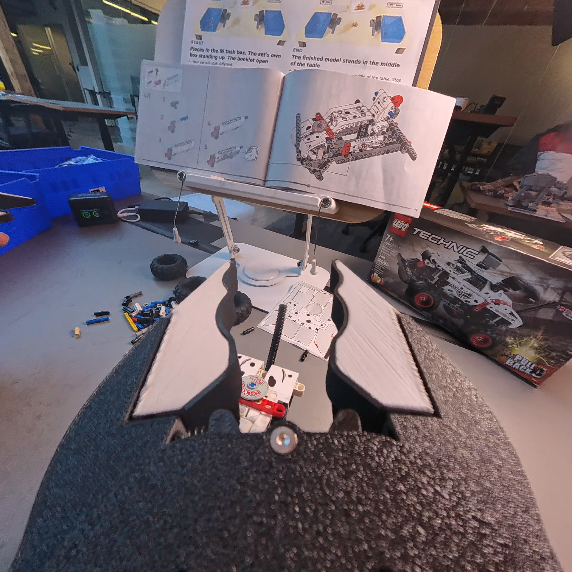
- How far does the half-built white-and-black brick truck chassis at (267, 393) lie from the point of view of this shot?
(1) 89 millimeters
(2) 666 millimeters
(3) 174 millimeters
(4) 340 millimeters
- 3
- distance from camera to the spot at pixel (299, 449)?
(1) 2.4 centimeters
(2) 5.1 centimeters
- 2
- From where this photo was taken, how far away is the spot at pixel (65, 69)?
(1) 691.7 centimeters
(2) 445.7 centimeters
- 2
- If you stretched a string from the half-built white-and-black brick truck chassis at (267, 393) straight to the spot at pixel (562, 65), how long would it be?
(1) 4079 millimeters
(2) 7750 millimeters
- 1
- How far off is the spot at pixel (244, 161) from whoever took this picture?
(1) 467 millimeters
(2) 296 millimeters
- 2
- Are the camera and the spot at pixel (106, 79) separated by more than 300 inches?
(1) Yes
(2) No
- 2
